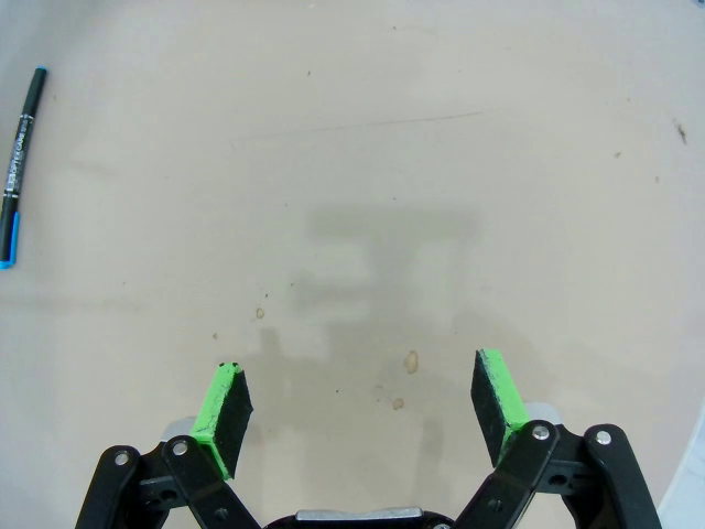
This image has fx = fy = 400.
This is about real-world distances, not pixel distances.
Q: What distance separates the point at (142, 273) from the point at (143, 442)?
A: Roughly 10 centimetres.
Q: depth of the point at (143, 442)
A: Approximately 19 centimetres.
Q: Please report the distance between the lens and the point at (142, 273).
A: I'd estimate 19 centimetres.
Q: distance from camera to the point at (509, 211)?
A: Roughly 19 centimetres from the viewpoint.
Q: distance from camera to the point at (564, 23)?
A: Maybe 18 centimetres.
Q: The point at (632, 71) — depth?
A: Maybe 18 centimetres.
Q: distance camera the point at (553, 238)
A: It's 19 centimetres away.
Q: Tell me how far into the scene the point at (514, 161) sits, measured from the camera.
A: 19 centimetres from the camera.
